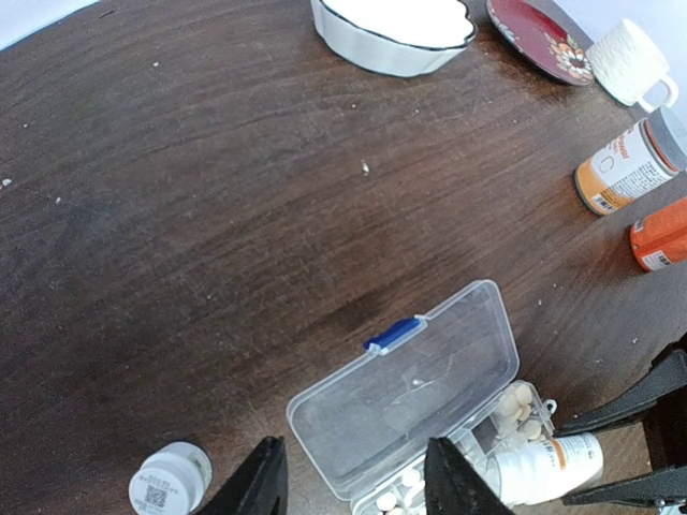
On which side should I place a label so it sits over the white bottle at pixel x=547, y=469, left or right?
right
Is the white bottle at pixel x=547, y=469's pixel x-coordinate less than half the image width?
no
